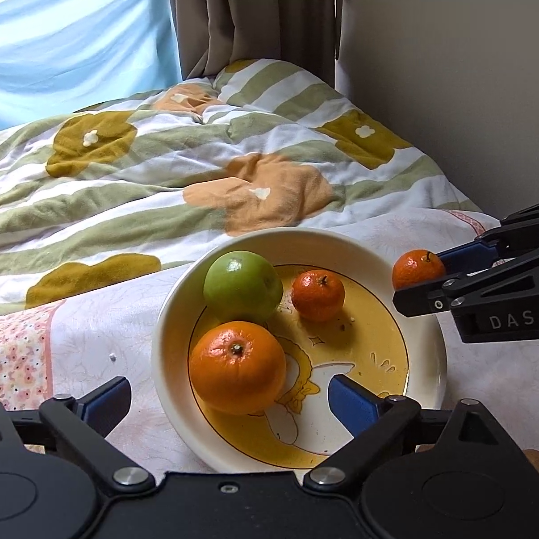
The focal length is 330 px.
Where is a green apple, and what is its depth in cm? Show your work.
Location: (243, 286)
Edges: (204, 284), (283, 289)
Span in pixels = √((283 − 204)² + (289 − 284)²) = 79 px
True span ≈ 5.5 cm
Distance from the camera = focal length × true span ÷ span in pixels = 330 × 5.5 ÷ 79 = 23.0 cm
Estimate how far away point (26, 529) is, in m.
0.040
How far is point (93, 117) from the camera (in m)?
0.747
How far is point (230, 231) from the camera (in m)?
0.565
